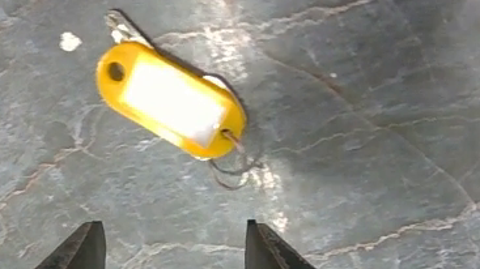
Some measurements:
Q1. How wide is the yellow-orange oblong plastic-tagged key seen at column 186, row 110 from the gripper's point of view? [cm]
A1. 2.1 centimeters

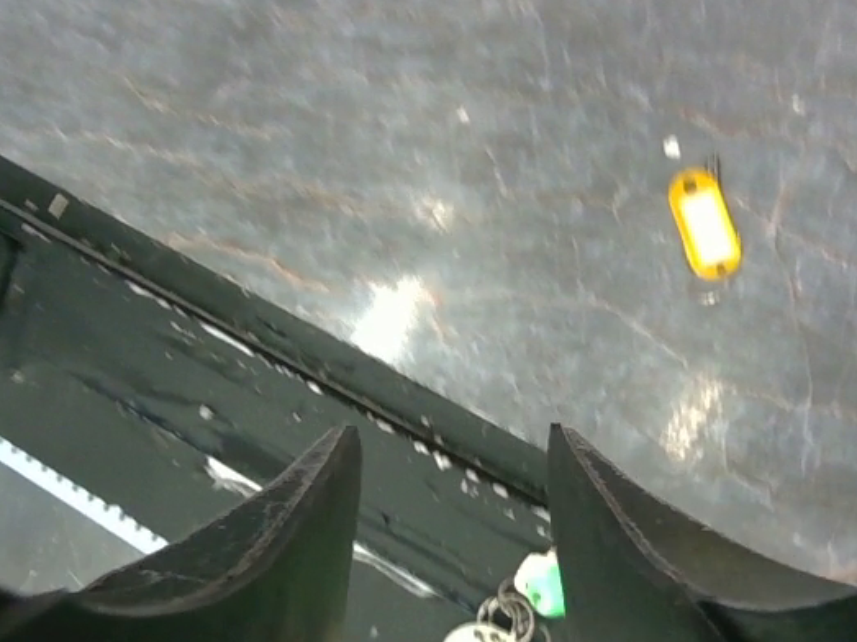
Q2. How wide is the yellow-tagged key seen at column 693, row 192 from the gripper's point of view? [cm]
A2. 2.2 centimeters

